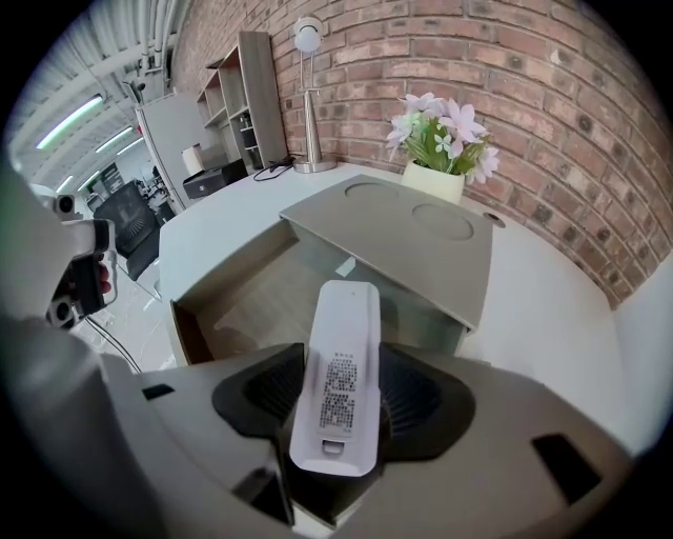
Comparing how far the spot at (x=417, y=403) and the spot at (x=300, y=323) are from the camera, the farther is the spot at (x=300, y=323).
The camera depth at the spot at (x=244, y=334) is 140 mm.
The spot at (x=293, y=243) has a depth from the camera of 217 mm.
From where the picture was taken, the spot at (x=244, y=173) is about 522 mm away.
The range from the camera to the spot at (x=471, y=166) is 202 mm.
The z-distance from the camera to the spot at (x=465, y=167) is 208 mm.
